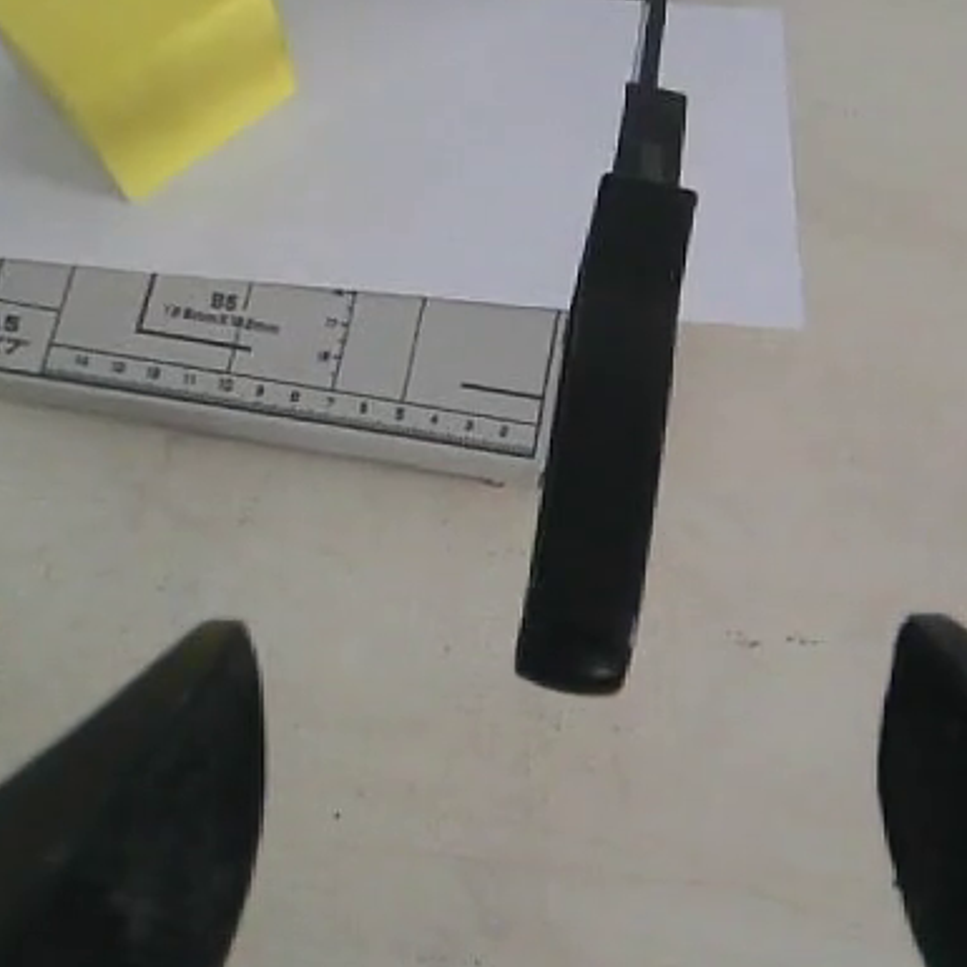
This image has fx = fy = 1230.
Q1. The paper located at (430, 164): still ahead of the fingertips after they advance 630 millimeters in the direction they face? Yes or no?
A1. No.

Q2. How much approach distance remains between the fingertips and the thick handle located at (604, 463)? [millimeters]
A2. 83 millimeters.

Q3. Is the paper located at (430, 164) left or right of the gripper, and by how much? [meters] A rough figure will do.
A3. Left: 0.04 meters.

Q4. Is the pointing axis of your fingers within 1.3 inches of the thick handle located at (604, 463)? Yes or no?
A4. Yes.

